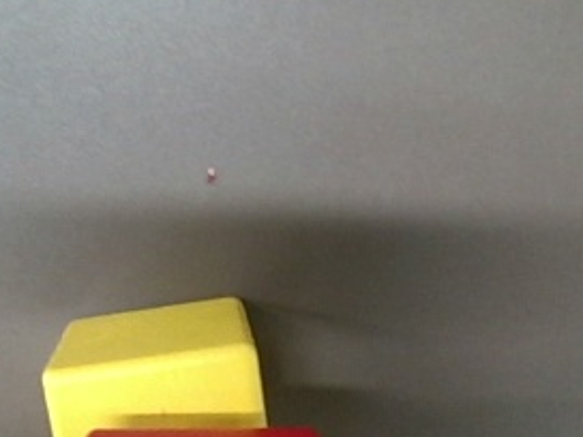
Operator: The yellow cube located at (157, 373) — depth? Answer in inches. Tell me briefly.
Robot: Estimated at 7.3 in.
Operator: The point at (384, 157) — depth? Answer in inches. Tell me briefly.
Robot: Estimated at 9.6 in.
Operator: The point at (502, 24) — depth? Answer in inches. Tell me briefly.
Robot: Estimated at 9.6 in.
